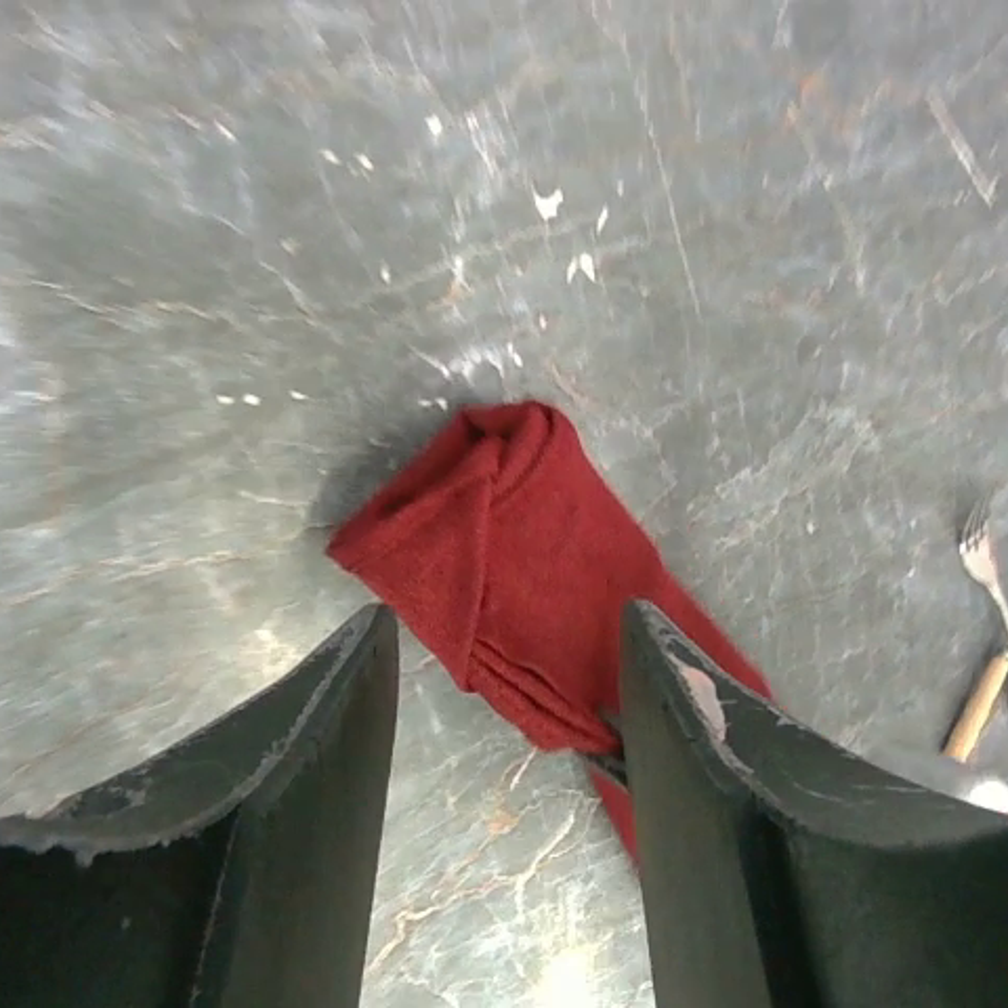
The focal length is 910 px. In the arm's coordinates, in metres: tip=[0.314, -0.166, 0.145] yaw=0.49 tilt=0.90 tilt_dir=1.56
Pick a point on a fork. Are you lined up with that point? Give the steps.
Fork: at (975, 536)
Where the gripper would land if it went straight down: (265, 521)
Offset right in the picture ≈ 0.360 m
Offset up in the picture ≈ -0.037 m
Picture right, in the arm's axes = (cos(yaw), sin(yaw)) = (cos(0.49), sin(0.49)) = (0.882, 0.471)
Picture up, in the arm's axes = (-sin(yaw), cos(yaw)) = (-0.471, 0.882)
Move = offset right × picture right + offset up × picture up = 0.360 × (0.882, 0.471) + (-0.037) × (-0.471, 0.882) = (0.335, 0.137) m
New position = tip + move = (0.314, -0.166) + (0.335, 0.137) = (0.649, -0.029) m
Distance to move = √(0.335² + 0.137²) = 0.362 m
Lined up (within 0.02 m)? 0.362 ≥ 0.02, so no
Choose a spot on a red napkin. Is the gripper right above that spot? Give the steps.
Red napkin: at (498, 547)
Where the gripper would land if it went straight down: (265, 521)
Offset right in the picture ≈ 0.072 m
Offset up in the picture ≈ -0.012 m
Picture right, in the arm's axes = (cos(yaw), sin(yaw)) = (cos(0.49), sin(0.49)) = (0.882, 0.471)
Picture up, in the arm's axes = (-sin(yaw), cos(yaw)) = (-0.471, 0.882)
Move = offset right × picture right + offset up × picture up = 0.072 × (0.882, 0.471) + (-0.012) × (-0.471, 0.882) = (0.069, 0.023) m
New position = tip + move = (0.314, -0.166) + (0.069, 0.023) = (0.383, -0.143) m
Distance to move = √(0.069² + 0.023²) = 0.073 m
Lined up (within 0.02 m)? 0.073 ≥ 0.02, so no
